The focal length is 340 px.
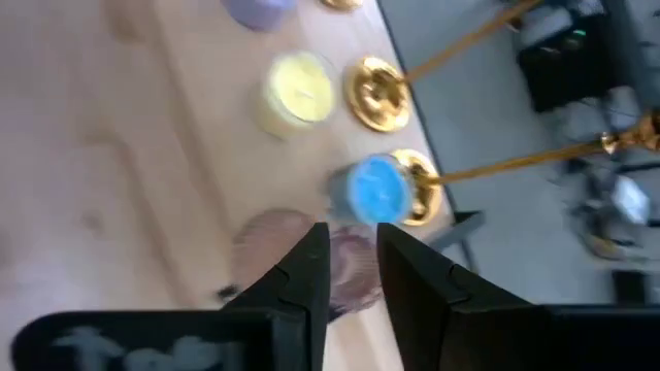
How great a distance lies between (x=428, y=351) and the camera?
70 millimetres

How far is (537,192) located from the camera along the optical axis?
223.3 centimetres

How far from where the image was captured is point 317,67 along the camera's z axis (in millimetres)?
228

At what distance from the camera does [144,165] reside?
0.33 m

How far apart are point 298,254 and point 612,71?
2624 millimetres

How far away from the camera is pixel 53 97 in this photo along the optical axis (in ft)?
0.98

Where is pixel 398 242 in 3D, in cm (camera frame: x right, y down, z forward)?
(1.9, 1.6, 8.9)

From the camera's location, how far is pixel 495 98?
2.17 meters

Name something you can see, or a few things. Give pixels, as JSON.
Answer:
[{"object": "pink glass holder", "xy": [270, 243]}]

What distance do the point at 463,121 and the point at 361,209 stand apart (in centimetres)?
194.9

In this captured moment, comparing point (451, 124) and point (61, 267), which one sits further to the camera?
point (451, 124)

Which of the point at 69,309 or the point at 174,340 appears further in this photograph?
the point at 69,309

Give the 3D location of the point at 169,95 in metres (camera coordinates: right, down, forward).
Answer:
(-0.166, -0.093, 0.350)

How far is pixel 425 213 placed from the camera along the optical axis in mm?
296

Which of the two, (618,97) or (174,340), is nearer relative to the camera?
(174,340)

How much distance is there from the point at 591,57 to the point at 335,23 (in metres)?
2.45

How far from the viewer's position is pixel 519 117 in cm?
227.7

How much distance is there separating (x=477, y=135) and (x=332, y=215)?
6.569ft
